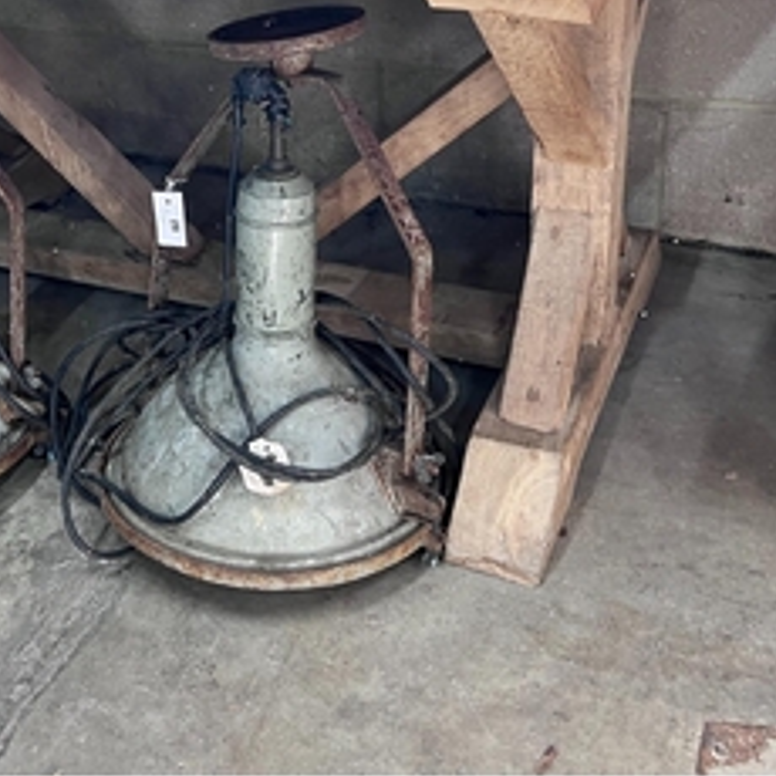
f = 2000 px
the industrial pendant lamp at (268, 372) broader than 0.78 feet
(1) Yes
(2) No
(1) Yes
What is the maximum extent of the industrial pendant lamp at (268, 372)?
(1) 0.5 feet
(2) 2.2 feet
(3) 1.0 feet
(2) 2.2 feet
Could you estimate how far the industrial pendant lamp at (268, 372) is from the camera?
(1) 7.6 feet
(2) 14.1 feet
(1) 7.6 feet
